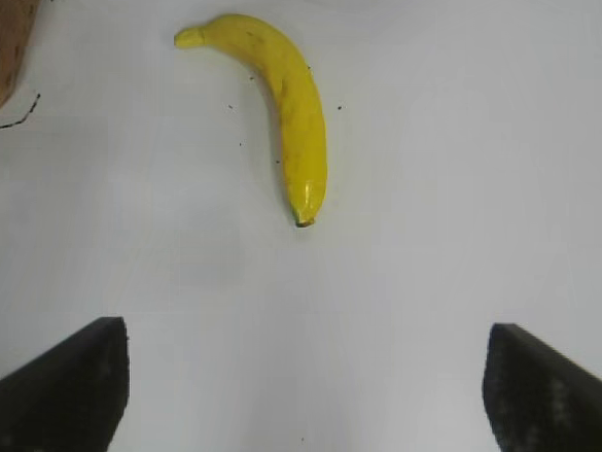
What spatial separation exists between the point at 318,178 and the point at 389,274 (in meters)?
0.091

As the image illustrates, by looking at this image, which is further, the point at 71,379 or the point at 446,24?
the point at 446,24

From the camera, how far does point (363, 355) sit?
15.16 inches

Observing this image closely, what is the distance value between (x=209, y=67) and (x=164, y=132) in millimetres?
67

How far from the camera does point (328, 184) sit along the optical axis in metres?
0.416

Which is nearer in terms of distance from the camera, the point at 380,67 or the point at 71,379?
the point at 71,379

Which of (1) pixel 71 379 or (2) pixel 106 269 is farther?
(2) pixel 106 269

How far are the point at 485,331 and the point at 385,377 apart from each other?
0.081 meters

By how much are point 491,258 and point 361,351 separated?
12.1cm

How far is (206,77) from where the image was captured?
0.441 metres

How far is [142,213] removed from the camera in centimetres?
41.5

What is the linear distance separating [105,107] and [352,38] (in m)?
0.214

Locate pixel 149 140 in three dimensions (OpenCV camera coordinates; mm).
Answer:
(-122, -69, 429)

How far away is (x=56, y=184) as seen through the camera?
42.2 centimetres

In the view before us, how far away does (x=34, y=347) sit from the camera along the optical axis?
1.294ft

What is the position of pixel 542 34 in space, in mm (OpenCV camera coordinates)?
(206, -163, 448)

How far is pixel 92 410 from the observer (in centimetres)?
10.4

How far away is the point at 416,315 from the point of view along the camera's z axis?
0.391 meters

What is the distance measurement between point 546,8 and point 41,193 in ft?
1.467

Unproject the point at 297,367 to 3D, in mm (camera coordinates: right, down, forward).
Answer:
(-2, 102, 385)

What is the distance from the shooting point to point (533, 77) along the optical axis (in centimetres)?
43.7
